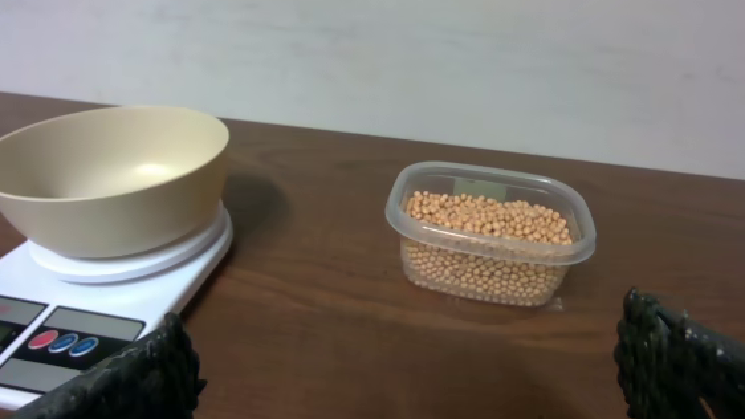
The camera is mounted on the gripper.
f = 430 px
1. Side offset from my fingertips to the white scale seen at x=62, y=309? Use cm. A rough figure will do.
Left by 22 centimetres
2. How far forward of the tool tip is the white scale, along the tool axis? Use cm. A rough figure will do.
About 16 centimetres
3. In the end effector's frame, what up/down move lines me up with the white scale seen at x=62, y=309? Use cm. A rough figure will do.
Down by 12 centimetres
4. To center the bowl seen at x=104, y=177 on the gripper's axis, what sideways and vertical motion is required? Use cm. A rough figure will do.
Left by 26 centimetres and down by 7 centimetres
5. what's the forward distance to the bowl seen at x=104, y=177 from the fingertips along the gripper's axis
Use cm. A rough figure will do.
About 28 centimetres
